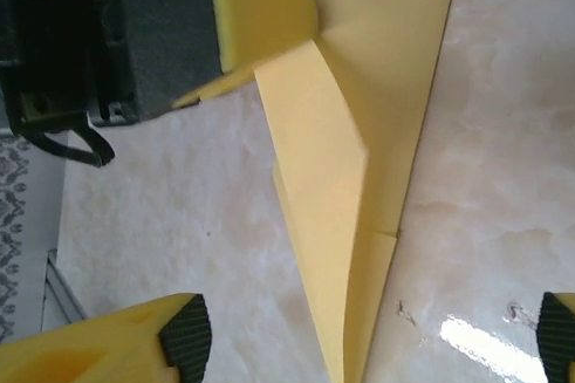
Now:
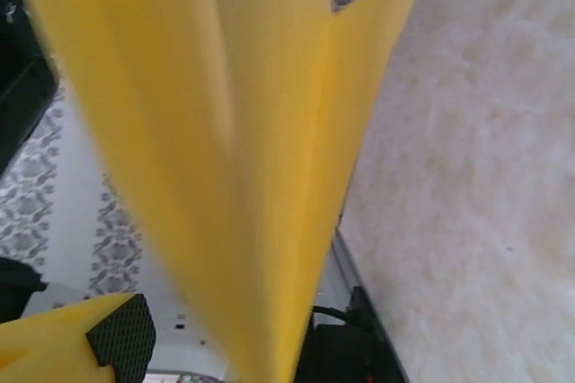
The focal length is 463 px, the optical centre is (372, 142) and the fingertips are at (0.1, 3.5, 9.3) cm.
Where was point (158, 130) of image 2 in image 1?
out of view
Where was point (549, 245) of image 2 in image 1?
[237, 220]
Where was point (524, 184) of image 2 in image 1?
[211, 169]
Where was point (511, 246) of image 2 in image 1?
[209, 231]
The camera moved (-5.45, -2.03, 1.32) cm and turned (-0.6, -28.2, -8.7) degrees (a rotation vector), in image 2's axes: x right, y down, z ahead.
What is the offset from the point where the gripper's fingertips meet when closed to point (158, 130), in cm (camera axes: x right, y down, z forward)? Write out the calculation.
Same point in image 1: out of view, so can't triangulate
Depth ≈ 9.2 cm
Right of the camera = (x − centre x) × depth ÷ focal length = (158 − 372) × 9.2 ÷ 463 = -4.3 cm
Down from the camera = (y − centre y) × depth ÷ focal length = (130 − 142) × 9.2 ÷ 463 = -0.2 cm
Offset = (right, down, depth) − fingertips = (-4.3, -0.2, 9.2) − (0.1, 3.5, 9.3) = (-4.4, -3.7, -0.1) cm
Would the fingertips close on that exact spot? no
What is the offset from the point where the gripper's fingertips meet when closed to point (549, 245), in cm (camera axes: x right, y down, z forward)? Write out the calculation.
Same point in image 1: (237, 220)
Lens distortion: small
With the camera's turn undone = (237, 220) rotated by (0.6, 28.2, 8.7) degrees = (459, 210)
Parallax in x = 459 − 549 = -90 px
Pixels from centre = 459 − 372 = 87 px
Depth = (focal length × move right − pixels from centre × move ahead) ÷ parallax = (463 × (-5.45) − 87 × 1.32) ÷ (-90) = (-2523.35 − 114.84) ÷ (-90) = -2638.19 ÷ (-90) = 29.3 cm
Right of the camera = (x − centre x) × depth ÷ focal length = (549 − 372) × 29.3 ÷ 463 = 11.2 cm
Down from the camera = (y − centre y) × depth ÷ focal length = (245 − 142) × 29.3 ÷ 463 = 6.5 cm
Offset = (right, down, depth) − fingertips = (11.2, 6.5, 29.3) − (0.1, 3.5, 9.3) = (11.1, 3.0, 20.0) cm
Would the fingertips close on that exact spot? no
